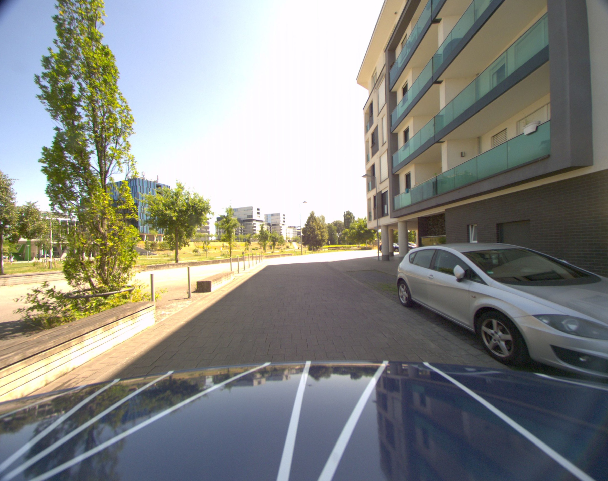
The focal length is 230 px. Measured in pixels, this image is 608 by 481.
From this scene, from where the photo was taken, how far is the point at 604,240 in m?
5.24

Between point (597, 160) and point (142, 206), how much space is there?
957 inches

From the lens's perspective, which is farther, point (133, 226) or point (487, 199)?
point (487, 199)

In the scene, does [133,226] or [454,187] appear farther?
[454,187]

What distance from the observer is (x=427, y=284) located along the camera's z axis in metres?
4.15

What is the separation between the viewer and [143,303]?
5710 millimetres

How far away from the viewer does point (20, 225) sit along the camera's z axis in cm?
1796

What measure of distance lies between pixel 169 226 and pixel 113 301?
685 inches

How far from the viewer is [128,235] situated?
5504 millimetres

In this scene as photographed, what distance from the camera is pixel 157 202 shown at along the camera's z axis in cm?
2068

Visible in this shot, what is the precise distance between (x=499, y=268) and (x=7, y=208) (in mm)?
26931

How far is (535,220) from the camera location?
22.2 ft

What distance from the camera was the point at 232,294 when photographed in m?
8.13

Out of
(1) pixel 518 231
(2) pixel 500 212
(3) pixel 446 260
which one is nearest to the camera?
(3) pixel 446 260

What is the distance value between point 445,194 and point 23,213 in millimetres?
27997

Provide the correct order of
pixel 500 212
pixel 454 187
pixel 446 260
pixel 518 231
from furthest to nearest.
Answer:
pixel 454 187, pixel 500 212, pixel 518 231, pixel 446 260

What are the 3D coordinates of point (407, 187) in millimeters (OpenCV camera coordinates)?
(6774, -3443, 14920)

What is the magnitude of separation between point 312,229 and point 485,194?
3689 cm

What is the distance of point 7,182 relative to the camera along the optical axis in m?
16.9

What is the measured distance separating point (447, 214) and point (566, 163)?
5.38m

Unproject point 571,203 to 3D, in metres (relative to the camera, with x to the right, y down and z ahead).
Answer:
(7.01, -0.96, 5.87)

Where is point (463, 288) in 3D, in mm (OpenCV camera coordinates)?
(2355, 706, 3309)

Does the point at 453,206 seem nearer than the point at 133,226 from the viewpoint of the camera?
No
